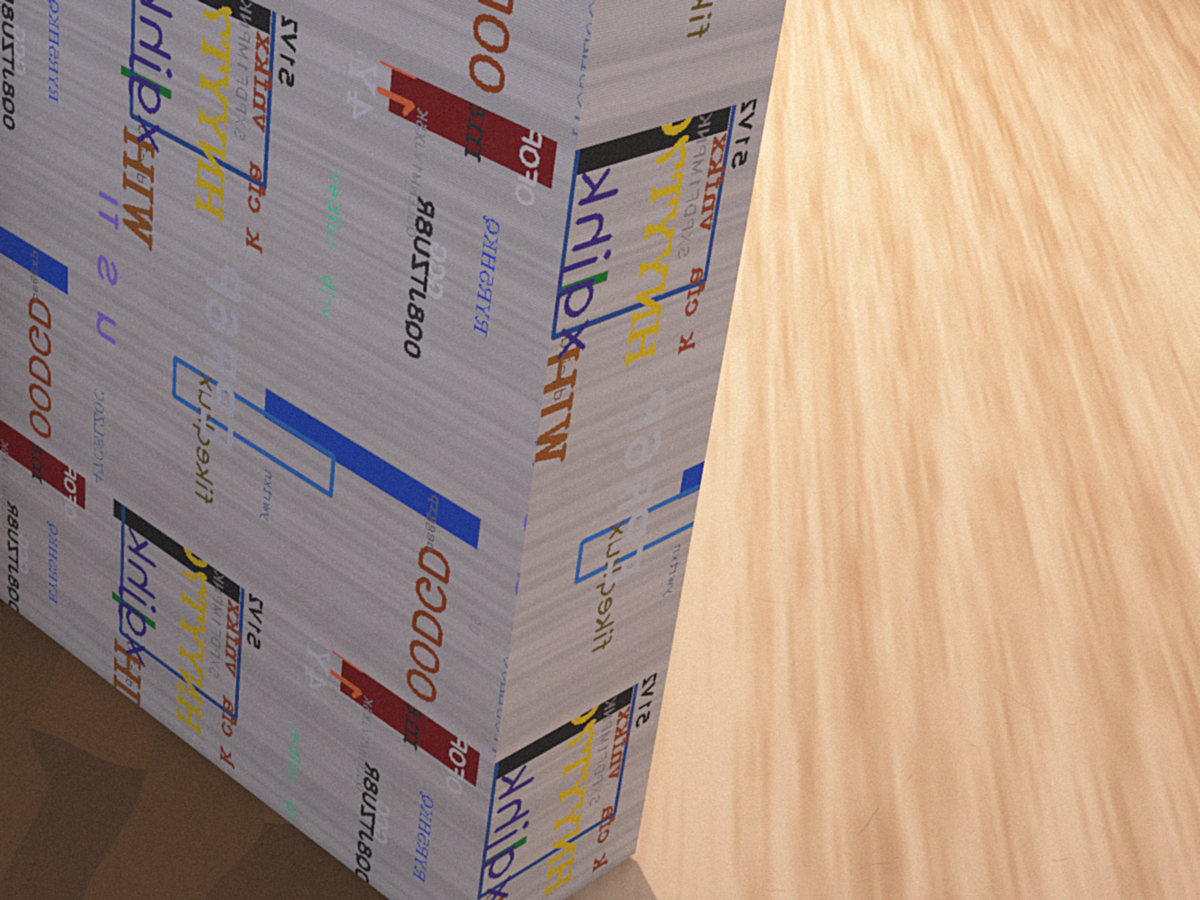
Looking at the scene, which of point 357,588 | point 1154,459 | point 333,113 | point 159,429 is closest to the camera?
point 333,113

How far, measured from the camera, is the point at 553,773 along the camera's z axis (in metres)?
0.454

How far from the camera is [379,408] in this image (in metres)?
0.425

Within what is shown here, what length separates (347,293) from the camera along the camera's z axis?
0.421 metres

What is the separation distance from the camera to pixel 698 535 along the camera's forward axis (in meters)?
0.631

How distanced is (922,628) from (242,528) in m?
0.220

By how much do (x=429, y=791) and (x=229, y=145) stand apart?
0.471ft

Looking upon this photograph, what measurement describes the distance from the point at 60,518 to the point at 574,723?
15.3cm

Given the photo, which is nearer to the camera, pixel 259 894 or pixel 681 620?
pixel 259 894

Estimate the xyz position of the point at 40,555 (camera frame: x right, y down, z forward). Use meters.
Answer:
(-0.143, 0.027, 0.535)

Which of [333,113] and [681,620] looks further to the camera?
[681,620]

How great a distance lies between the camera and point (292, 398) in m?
0.444

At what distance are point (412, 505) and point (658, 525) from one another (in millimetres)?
53

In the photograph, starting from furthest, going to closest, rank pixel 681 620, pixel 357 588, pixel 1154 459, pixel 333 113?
pixel 1154 459 > pixel 681 620 > pixel 357 588 > pixel 333 113

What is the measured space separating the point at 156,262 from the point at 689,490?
0.128 m

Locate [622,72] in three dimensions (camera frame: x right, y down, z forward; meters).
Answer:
(0.004, -0.066, 0.368)

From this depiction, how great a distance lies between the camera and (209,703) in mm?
501

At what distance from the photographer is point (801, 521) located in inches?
25.45

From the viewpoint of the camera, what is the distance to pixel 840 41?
1071 mm

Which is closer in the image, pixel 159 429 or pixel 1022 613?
pixel 159 429

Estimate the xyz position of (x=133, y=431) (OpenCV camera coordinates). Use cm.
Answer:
(-10.9, -0.4, 48.9)

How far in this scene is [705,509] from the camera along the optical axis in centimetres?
64.5

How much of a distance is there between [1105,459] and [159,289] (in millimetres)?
365
